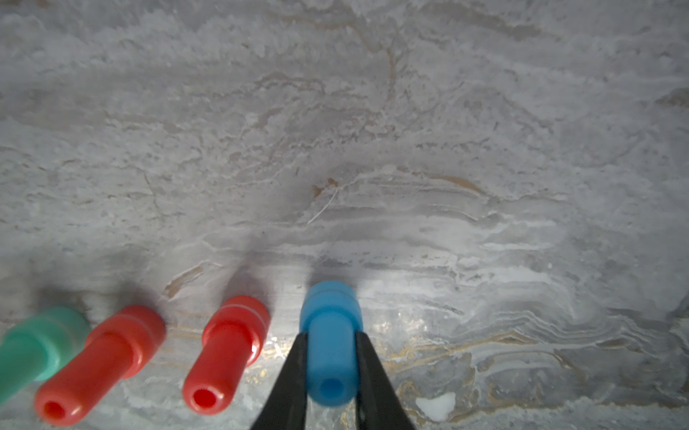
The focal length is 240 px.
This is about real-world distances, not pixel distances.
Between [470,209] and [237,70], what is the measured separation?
113 millimetres

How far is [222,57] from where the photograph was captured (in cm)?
9.5

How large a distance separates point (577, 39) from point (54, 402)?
9.10 inches

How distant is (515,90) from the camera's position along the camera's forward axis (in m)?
0.10

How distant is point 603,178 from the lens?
4.13 inches

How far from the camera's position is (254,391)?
0.422ft

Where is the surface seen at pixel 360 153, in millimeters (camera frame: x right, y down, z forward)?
(11, -22, 102)

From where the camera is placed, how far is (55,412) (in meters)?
0.09

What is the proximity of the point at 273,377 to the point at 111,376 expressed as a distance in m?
0.07

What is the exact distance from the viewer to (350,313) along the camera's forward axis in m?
0.10

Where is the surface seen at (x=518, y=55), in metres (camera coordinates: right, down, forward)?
(0.073, -0.057, 0.095)

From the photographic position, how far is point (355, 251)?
11.2 cm

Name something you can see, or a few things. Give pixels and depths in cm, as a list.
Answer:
- blue stamp (330, 350): 7.9 cm
- marble-patterned tabletop (373, 112): 9.9 cm

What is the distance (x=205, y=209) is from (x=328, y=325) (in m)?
0.07

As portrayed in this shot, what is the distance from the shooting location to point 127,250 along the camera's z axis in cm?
11.1
